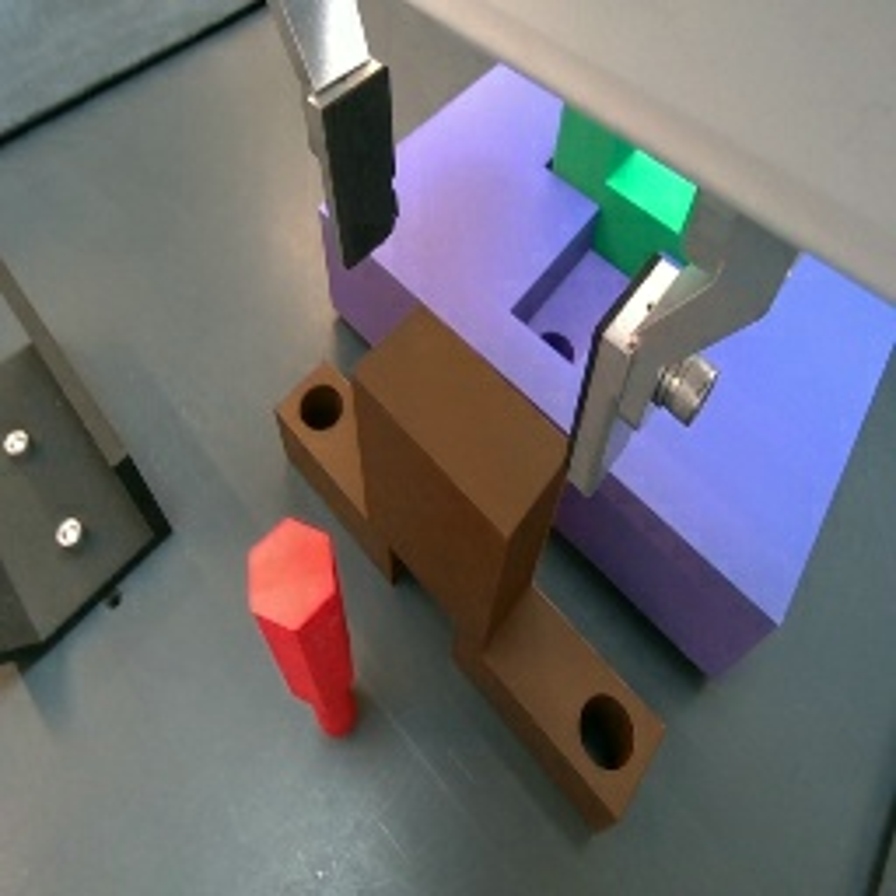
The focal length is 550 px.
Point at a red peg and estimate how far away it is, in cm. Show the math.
Pixel: (295, 579)
Opposite edges: (262, 636), (345, 621)
Size in pixels = sqrt((345 - 262)**2 + (636 - 621)**2) = 84 px
Actual size ~ 2.1 cm
Depth = focal length * actual size / size in pixels = 550 * 2.1 / 84 = 13.8 cm
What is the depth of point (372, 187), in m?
0.161
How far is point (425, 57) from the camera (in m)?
0.419
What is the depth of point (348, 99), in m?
0.142
